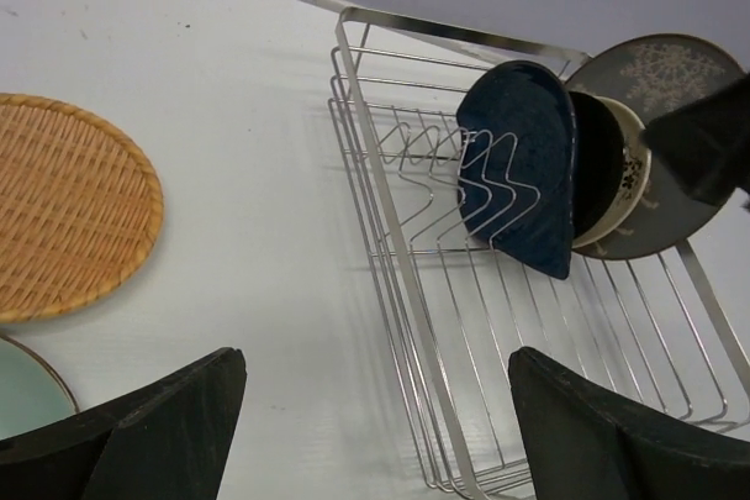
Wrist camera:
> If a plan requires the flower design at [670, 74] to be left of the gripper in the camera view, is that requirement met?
no
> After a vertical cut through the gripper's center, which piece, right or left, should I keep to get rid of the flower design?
left
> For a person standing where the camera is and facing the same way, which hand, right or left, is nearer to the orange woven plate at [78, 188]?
left
